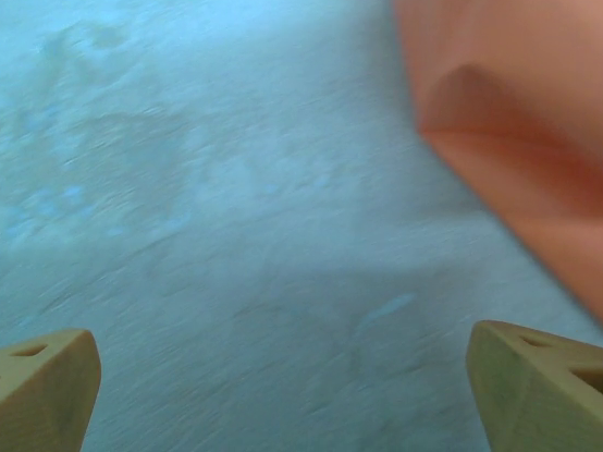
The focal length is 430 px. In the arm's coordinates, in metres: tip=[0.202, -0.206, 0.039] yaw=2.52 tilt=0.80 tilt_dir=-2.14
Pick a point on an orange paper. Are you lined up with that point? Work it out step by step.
Orange paper: pixel (513, 17)
Where the gripper would land if lowered vertically: (283, 344)
Offset right in the picture ≈ 0.042 m
Offset up in the picture ≈ 0.052 m
Picture right, in the arm's axes = (cos(yaw), sin(yaw)) = (cos(2.52), sin(2.52)) = (-0.813, 0.582)
Picture up, in the arm's axes = (-sin(yaw), cos(yaw)) = (-0.582, -0.813)
Move = offset right · picture right + offset up · picture up = 0.042 · (-0.813, 0.582) + 0.052 · (-0.582, -0.813) = (-0.064, -0.018) m
New position = tip + move = (0.202, -0.206) + (-0.064, -0.018) = (0.138, -0.224) m
Distance to move = √((-0.064)² + (-0.018)²) = 0.066 m
Lined up (within 0.02 m)? 0.066 ≥ 0.02, so no
